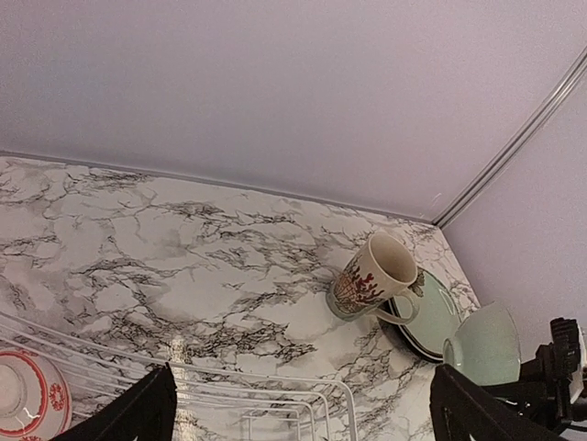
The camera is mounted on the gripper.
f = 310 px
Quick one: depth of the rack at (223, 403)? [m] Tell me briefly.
From the lens, the rack at (223, 403) is about 0.324 metres away.
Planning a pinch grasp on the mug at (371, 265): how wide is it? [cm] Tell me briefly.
The mug at (371, 265) is roughly 12.2 centimetres across.
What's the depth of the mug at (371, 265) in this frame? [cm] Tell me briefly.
The range from the camera to the mug at (371, 265) is 41.0 centimetres.
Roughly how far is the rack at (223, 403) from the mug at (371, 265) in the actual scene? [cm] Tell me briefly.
Measured point to point, the rack at (223, 403) and the mug at (371, 265) are 26.3 centimetres apart.
